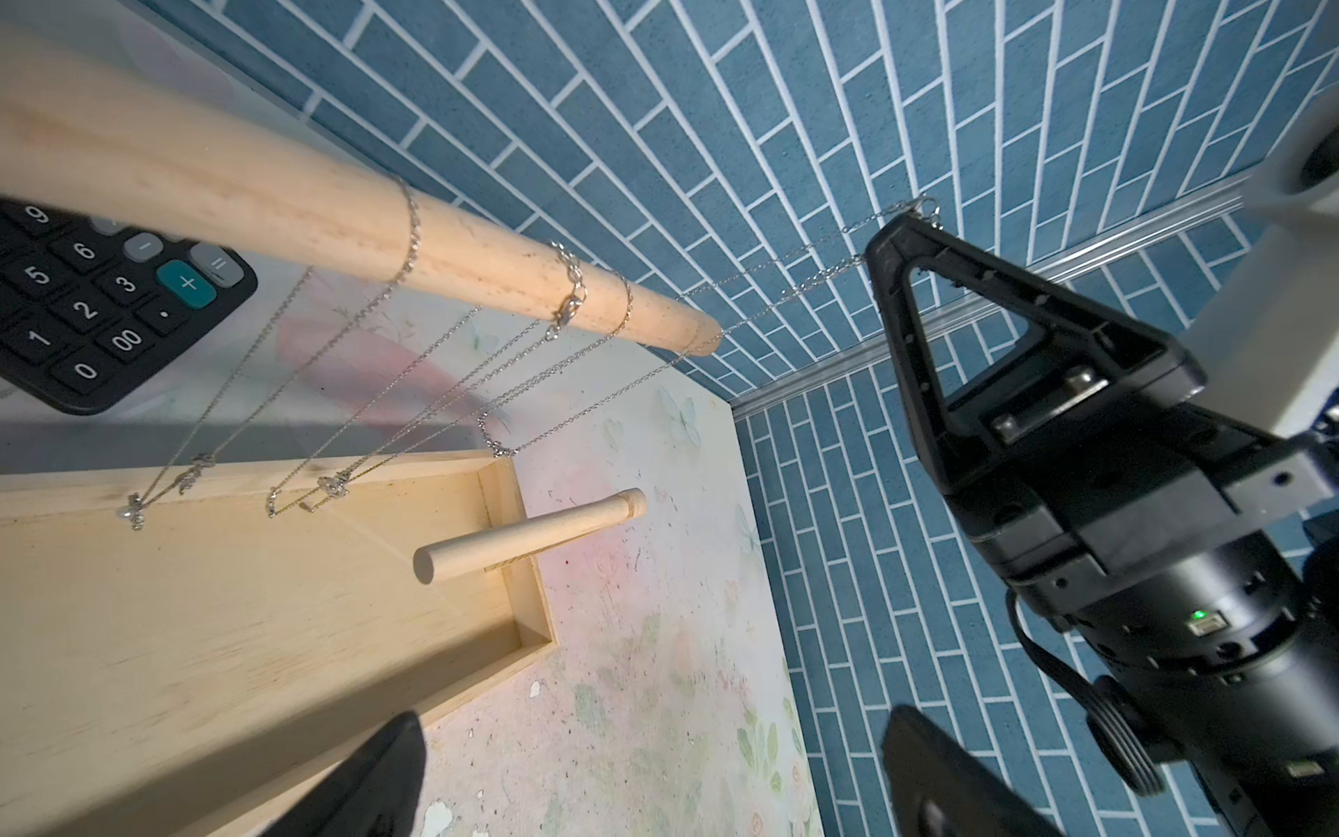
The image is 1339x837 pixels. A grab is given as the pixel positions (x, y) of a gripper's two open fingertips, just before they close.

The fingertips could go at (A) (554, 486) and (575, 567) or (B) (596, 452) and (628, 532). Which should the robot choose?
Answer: A

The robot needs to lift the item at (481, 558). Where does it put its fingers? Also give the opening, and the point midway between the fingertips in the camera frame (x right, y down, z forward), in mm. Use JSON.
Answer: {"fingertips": [[515, 504], [533, 573]], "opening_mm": 37, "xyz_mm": [-73, 47, 262]}

